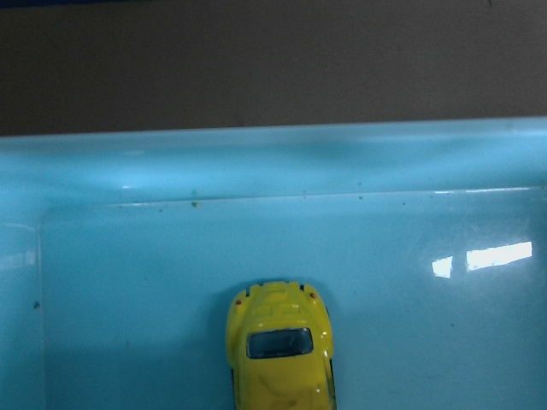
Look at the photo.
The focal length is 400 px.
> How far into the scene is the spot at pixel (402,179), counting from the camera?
From the lens, the spot at pixel (402,179) is about 0.174 metres away.
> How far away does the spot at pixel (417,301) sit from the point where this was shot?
Along the camera's viewing axis, the spot at pixel (417,301) is 0.192 metres out.
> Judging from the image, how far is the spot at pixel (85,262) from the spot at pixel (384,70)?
The Euclidean distance from the spot at pixel (85,262) to the spot at pixel (384,70) measures 0.174 metres.
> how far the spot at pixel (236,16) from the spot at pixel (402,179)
A straight line from the spot at pixel (236,16) to the spot at pixel (402,179) would be 0.114 metres long.
